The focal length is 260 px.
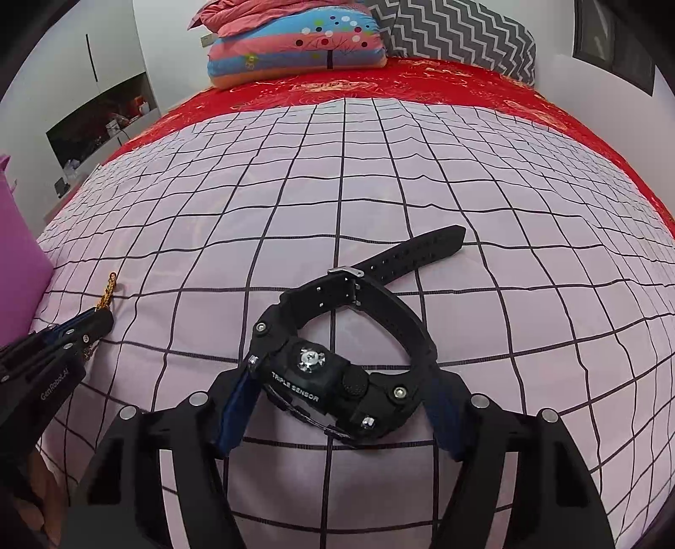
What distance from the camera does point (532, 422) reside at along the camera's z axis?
0.203 ft

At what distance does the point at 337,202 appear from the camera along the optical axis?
0.179 m

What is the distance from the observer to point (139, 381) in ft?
0.354

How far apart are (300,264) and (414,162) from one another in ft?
0.508

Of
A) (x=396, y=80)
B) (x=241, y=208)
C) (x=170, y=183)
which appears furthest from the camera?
(x=396, y=80)

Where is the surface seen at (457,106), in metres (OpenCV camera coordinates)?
(0.212, -0.327, 0.346)

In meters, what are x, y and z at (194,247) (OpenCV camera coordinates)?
(-0.103, -0.029, 0.163)

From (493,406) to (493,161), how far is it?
260mm

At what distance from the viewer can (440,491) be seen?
0.076 meters

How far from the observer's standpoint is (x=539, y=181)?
7.85 inches

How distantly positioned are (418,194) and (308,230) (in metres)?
0.091

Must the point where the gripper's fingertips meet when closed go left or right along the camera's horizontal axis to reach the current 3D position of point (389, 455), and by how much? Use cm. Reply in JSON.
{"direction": "right", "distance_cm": 1.9}

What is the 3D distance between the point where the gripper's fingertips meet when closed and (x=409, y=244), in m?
0.070

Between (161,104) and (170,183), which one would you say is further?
(161,104)

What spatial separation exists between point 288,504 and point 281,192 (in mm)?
202

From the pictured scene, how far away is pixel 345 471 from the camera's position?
0.087m

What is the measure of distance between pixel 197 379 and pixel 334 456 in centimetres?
7.5

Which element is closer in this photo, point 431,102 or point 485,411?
point 485,411

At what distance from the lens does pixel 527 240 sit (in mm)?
150

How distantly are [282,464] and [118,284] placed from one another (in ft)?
0.589

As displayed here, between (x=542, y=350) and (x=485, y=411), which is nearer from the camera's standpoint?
(x=485, y=411)

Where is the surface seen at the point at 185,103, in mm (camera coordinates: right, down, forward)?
(-644, -774, 735)

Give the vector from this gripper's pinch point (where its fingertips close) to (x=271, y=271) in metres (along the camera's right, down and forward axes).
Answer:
(-0.039, -0.046, 0.015)

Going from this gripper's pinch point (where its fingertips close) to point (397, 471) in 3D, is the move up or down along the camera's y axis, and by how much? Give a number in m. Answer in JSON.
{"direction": "down", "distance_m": 0.038}

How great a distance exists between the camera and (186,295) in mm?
139

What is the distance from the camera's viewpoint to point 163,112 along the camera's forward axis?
139.8 centimetres

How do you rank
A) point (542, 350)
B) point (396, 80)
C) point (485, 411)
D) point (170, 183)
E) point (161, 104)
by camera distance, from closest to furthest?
point (485, 411) < point (542, 350) < point (170, 183) < point (396, 80) < point (161, 104)
